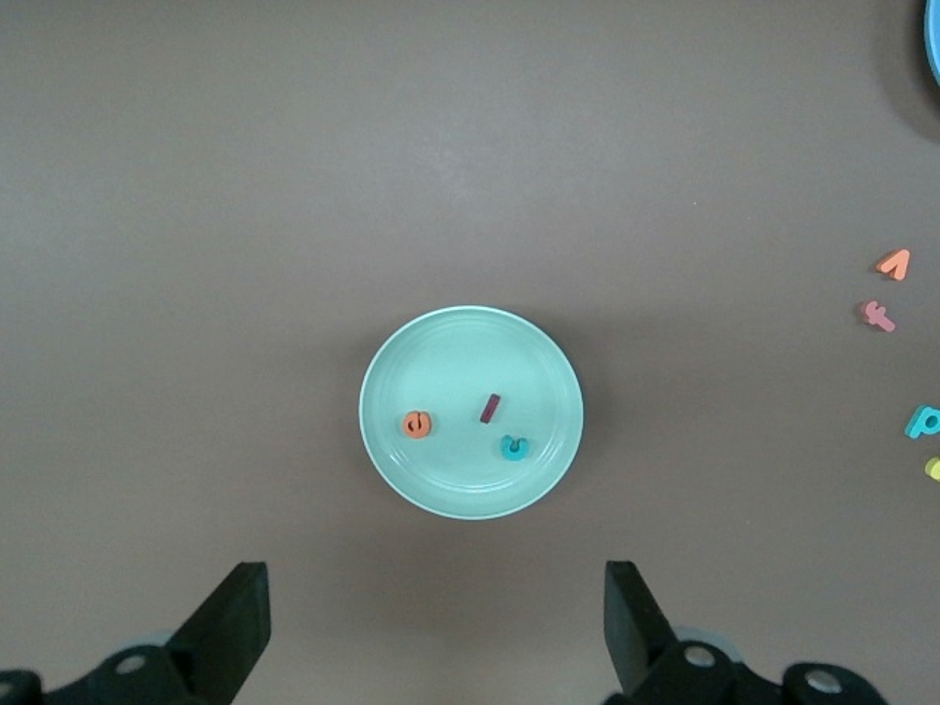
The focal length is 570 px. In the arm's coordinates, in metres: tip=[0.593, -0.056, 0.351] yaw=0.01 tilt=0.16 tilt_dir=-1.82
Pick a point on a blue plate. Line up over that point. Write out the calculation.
Blue plate: pixel (458, 356)
Where the gripper would land: (478, 333)
Offset right in the image ≈ -0.018 m
Offset up in the image ≈ -0.021 m
Image right, in the arm's axes = (cos(yaw), sin(yaw)) = (cos(0.01), sin(0.01)) = (1.000, 0.010)
Image up, in the arm's axes = (-sin(yaw), cos(yaw)) = (-0.010, 1.000)
Move = offset right · image right + offset up · image up = -0.018 · (1.000, 0.010) + (-0.021) · (-0.010, 1.000) = (-0.018, -0.021) m
New position = tip + move = (0.593, -0.056) + (-0.018, -0.021) = (0.575, -0.077) m
Length of the move = √((-0.018)² + (-0.021)²) = 0.028 m
Lined up before the move (within 0.02 m)? 0.028 ≥ 0.02, so no
